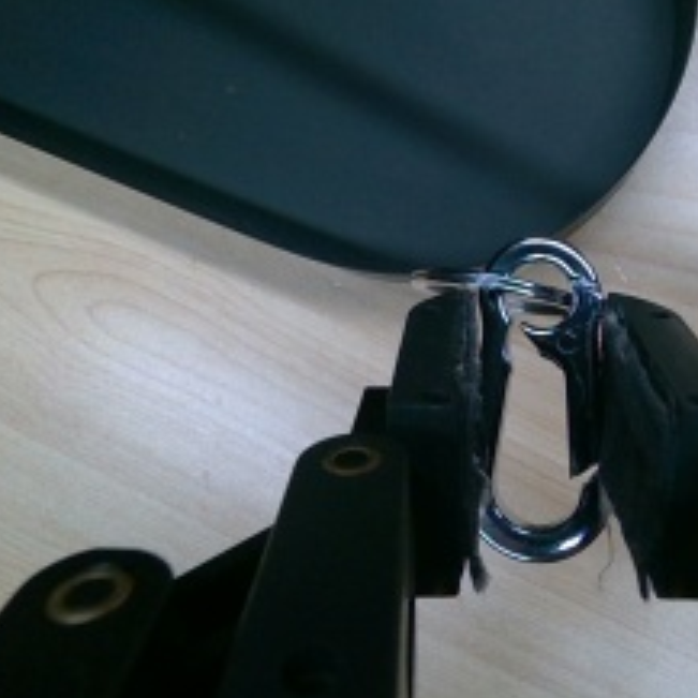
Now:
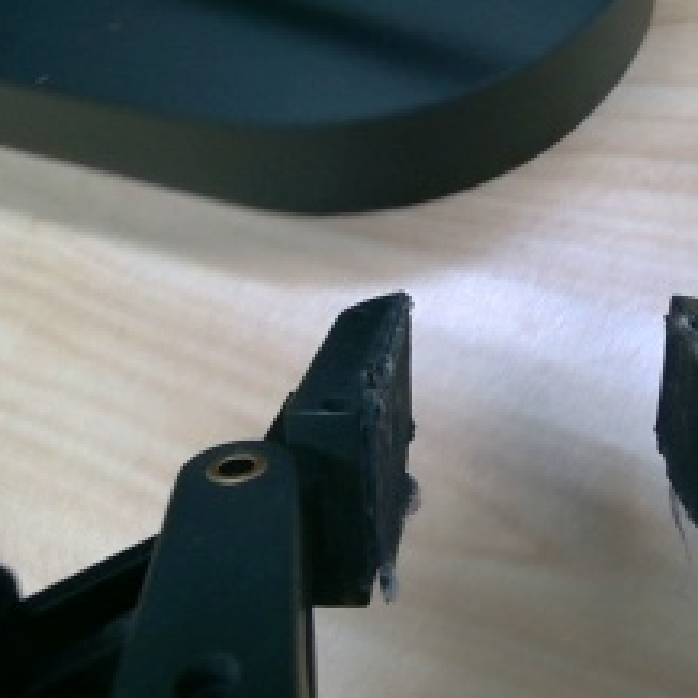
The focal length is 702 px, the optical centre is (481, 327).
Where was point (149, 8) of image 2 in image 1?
[255, 66]
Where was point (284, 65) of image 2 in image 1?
[364, 139]
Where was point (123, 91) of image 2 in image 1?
[243, 151]
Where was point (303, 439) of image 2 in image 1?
on the gripper
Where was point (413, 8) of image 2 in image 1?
[467, 90]
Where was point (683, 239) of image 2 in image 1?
hidden
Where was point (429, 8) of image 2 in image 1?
[480, 92]
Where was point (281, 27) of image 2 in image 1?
[361, 99]
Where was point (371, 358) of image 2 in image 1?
on the gripper
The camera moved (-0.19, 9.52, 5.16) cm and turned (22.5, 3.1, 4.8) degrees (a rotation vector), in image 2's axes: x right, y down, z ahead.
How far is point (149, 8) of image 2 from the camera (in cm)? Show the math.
Same point in image 1: (255, 66)
Lens distortion: small
Without the rotation = (255, 66) rotated by (-22.5, -3.1, -4.8) degrees = (217, 371)
Shift in y = 371 − 8 = 363 px
Pixels from centre = 371 − 327 = 44 px
Depth = (focal length × move down − pixels from centre × move ahead) / shift = (702 × 9.52 − 44 × 5.16) / 363 = (6683.04 − 227.04) / 363 = 6456 / 363 = 17.8 cm
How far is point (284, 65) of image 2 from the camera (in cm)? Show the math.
Same point in image 1: (364, 139)
Lens distortion: small
Without the rotation = (364, 139) rotated by (-22.5, -3.1, -4.8) degrees = (324, 431)
Shift in y = 431 − 65 = 366 px
Pixels from centre = 431 − 327 = 104 px
Depth = (focal length × move down − pixels from centre × move ahead) / shift = (702 × 9.52 − 104 × 5.16) / 366 = (6683.04 − 536.64) / 366 = 6146.4 / 366 = 16.8 cm
